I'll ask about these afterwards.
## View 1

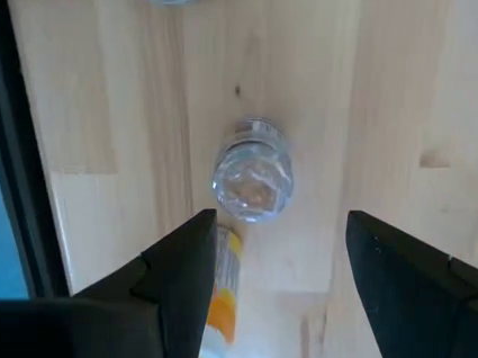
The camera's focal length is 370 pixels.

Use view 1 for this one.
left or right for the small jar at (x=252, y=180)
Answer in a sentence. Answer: To reach the small jar at (x=252, y=180), the hand has to go left.
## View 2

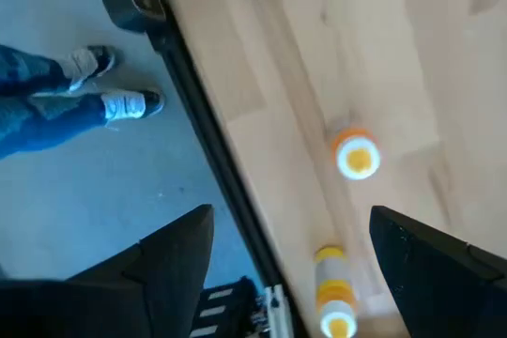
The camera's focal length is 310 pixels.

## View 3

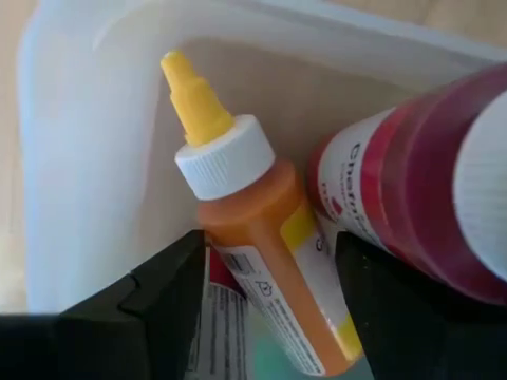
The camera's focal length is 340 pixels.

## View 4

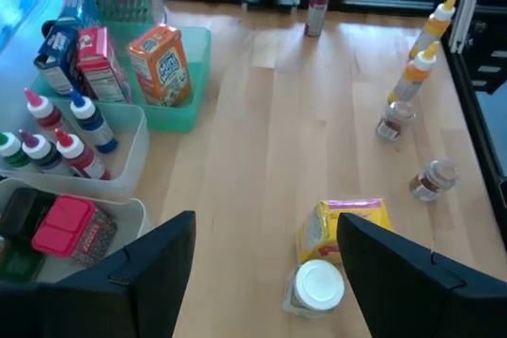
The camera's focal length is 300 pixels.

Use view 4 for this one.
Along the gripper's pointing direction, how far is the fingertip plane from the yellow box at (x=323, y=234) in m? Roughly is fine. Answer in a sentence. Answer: Along the gripper's pointing direction, the yellow box at (x=323, y=234) lies ahead of the fingertips by 0.16 m.
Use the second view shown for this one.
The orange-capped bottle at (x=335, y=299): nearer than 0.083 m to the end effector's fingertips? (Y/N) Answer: N
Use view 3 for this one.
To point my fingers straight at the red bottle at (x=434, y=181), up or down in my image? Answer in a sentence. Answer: To line up on the red bottle at (x=434, y=181), the camera view shows the gripper should go up.
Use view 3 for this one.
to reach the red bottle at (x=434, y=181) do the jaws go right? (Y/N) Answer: Y
